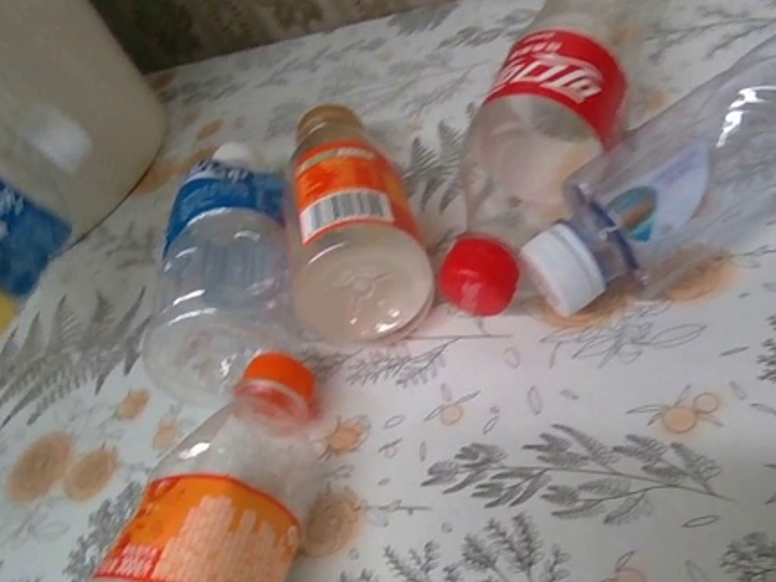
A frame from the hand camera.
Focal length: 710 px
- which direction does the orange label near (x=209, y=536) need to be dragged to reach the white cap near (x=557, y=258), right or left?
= right
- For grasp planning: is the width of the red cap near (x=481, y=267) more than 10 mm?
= Yes.
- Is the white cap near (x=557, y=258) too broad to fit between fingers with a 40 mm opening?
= No.
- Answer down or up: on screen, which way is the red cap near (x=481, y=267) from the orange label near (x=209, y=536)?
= up
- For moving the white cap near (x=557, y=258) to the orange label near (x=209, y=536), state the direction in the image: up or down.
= down
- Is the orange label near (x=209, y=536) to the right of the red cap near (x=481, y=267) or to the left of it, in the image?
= left
